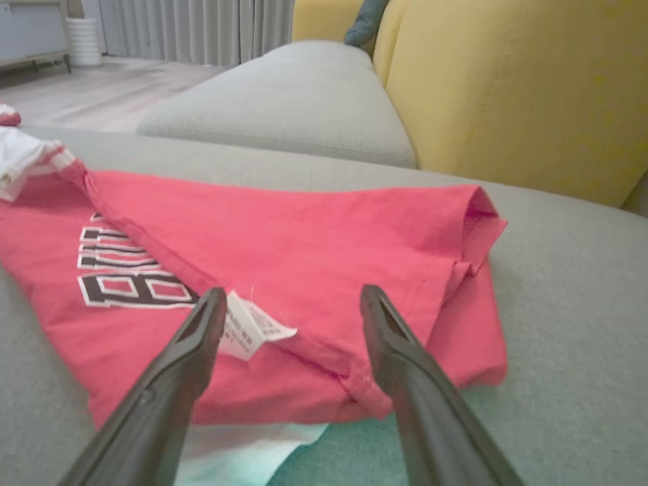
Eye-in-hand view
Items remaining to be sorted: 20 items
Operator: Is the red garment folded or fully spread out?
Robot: Folded
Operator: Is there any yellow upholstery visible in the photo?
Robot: Yes, there is
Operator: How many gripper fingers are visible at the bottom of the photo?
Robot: Two
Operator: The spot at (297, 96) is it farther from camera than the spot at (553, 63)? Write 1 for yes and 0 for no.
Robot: 1
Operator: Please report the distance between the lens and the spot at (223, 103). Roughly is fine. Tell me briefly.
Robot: Maybe 679 mm.
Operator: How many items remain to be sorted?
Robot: 20 items
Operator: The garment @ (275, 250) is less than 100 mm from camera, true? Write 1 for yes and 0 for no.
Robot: 0
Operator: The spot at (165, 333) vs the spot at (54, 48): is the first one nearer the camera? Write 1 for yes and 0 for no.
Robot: 1
